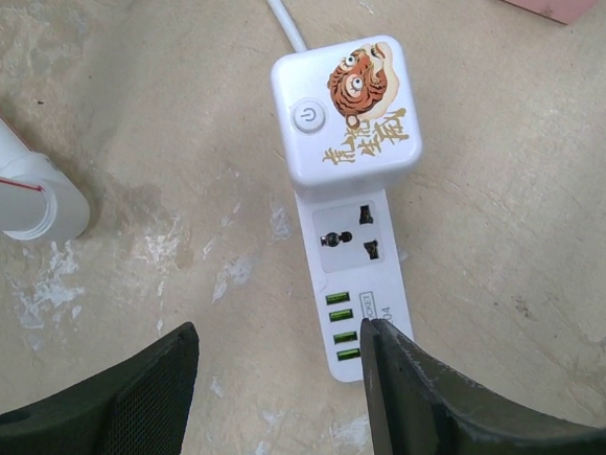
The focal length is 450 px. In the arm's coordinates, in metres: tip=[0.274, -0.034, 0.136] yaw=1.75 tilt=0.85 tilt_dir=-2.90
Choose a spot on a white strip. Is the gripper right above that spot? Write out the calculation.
White strip: pixel (359, 282)
Spot straight below the gripper: (308, 296)
Offset right in the image ≈ 0.030 m
Offset up in the image ≈ 0.010 m
Image right, in the arm's axes = (cos(yaw), sin(yaw)) = (cos(1.75), sin(1.75)) = (-0.178, 0.984)
Image up, in the arm's axes = (-sin(yaw), cos(yaw)) = (-0.984, -0.178)
Move = offset right · image right + offset up · image up = 0.030 · (-0.178, 0.984) + 0.010 · (-0.984, -0.178) = (-0.015, 0.028) m
Goal = tip + move = (0.274, -0.034) + (-0.015, 0.028) = (0.259, -0.006) m
Length of the move = √((-0.015)² + 0.028²) = 0.032 m
Lined up (within 0.02 m)? 0.032 ≥ 0.02, so no
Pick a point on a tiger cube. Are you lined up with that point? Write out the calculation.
Tiger cube: pixel (346, 110)
Spot straight below the gripper: (308, 296)
Offset right in the image ≈ 0.020 m
Offset up in the image ≈ 0.083 m
Image right, in the arm's axes = (cos(yaw), sin(yaw)) = (cos(1.75), sin(1.75)) = (-0.178, 0.984)
Image up, in the arm's axes = (-sin(yaw), cos(yaw)) = (-0.984, -0.178)
Move = offset right · image right + offset up · image up = 0.020 · (-0.178, 0.984) + 0.083 · (-0.984, -0.178) = (-0.085, 0.005) m
Goal = tip + move = (0.274, -0.034) + (-0.085, 0.005) = (0.189, -0.029) m
Length of the move = √((-0.085)² + 0.005²) = 0.085 m
Lined up (within 0.02 m)? 0.085 ≥ 0.02, so no
